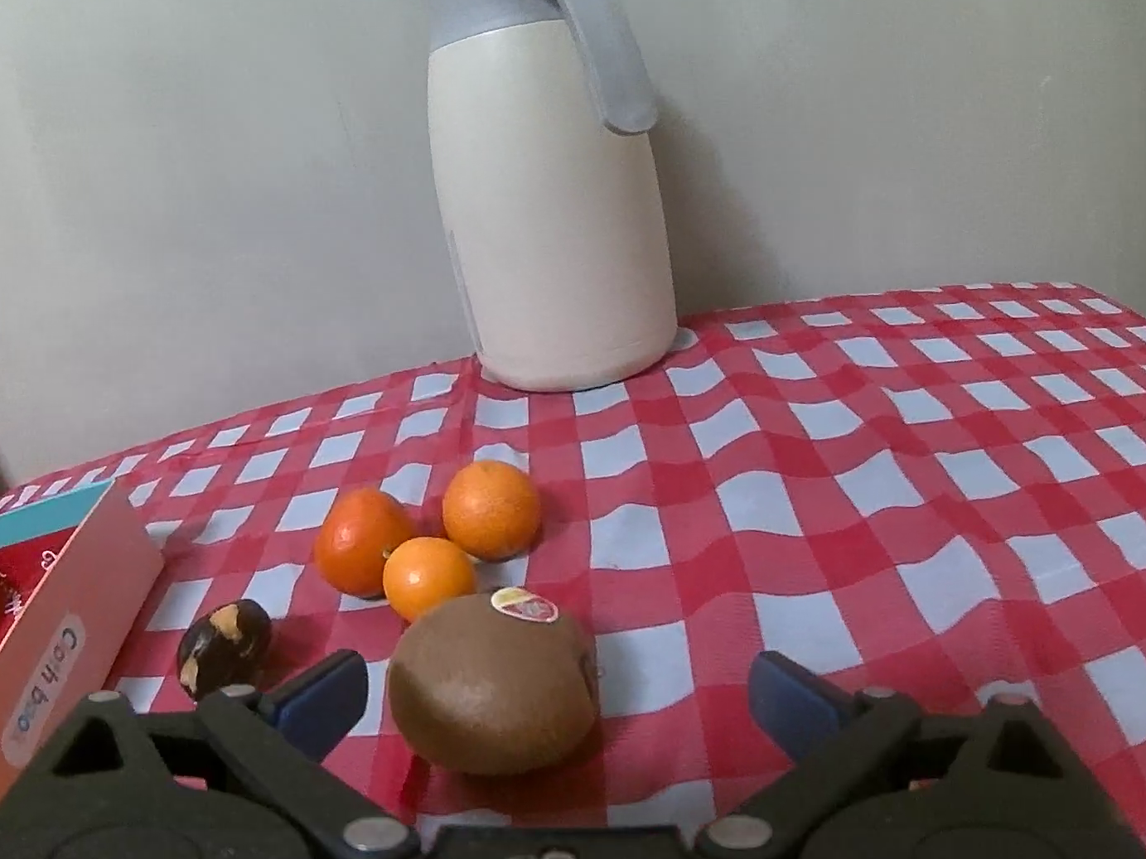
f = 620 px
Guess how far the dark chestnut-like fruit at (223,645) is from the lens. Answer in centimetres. Its depth is about 18.8 centimetres.
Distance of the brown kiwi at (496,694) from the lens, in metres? It's roughly 0.148 metres from the lens.
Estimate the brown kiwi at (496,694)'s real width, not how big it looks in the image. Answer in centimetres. 5.7 centimetres
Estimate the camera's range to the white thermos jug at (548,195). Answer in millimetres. Somewhere near 288 millimetres.
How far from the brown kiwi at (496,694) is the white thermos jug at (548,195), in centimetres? Close to 24.9 centimetres.
